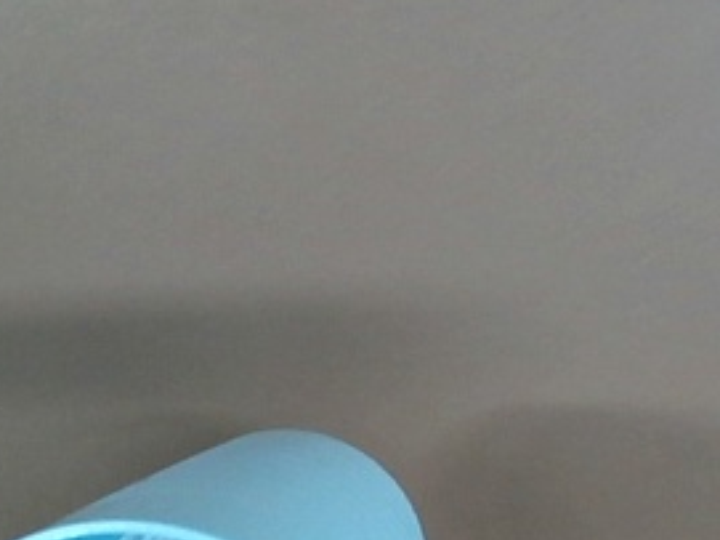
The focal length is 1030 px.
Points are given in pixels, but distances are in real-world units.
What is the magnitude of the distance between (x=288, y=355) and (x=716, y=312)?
121mm

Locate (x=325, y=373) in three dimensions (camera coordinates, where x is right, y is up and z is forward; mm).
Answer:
(-9, -30, 298)

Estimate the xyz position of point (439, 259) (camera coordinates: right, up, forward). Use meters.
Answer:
(0.023, 0.003, 0.288)

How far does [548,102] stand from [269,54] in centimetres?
7.8

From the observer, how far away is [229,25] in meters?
0.293

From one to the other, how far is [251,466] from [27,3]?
0.163 metres

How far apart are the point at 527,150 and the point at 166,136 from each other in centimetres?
10.2

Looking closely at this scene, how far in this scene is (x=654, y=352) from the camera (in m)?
0.277

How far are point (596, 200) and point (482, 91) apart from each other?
43 millimetres

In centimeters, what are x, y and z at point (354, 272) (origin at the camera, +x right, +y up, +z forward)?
(-0.1, -0.1, 29.3)

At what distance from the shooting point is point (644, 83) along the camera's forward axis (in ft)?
0.888

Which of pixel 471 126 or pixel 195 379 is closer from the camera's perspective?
pixel 471 126

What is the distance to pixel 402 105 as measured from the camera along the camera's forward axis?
0.936 ft

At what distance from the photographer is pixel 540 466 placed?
0.944 feet

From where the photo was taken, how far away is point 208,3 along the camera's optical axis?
0.294 m

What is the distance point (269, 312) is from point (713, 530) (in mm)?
141

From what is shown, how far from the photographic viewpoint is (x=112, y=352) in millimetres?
312

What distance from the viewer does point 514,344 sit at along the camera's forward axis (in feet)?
0.937

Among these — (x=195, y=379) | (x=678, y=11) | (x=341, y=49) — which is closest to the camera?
(x=678, y=11)

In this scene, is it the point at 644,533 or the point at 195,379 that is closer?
the point at 644,533

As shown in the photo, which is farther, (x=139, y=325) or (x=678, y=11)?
(x=139, y=325)

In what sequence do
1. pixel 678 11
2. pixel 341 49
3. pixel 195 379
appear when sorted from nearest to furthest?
pixel 678 11 → pixel 341 49 → pixel 195 379

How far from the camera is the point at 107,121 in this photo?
30.4cm
